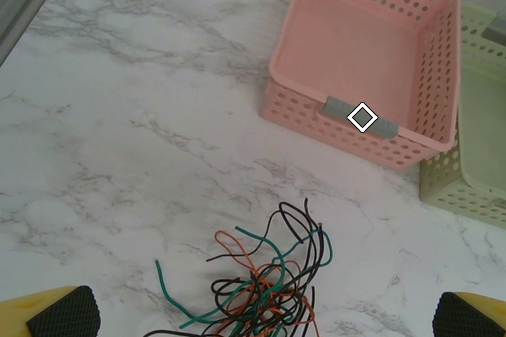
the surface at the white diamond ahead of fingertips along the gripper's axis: 11 in
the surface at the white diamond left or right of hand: Right
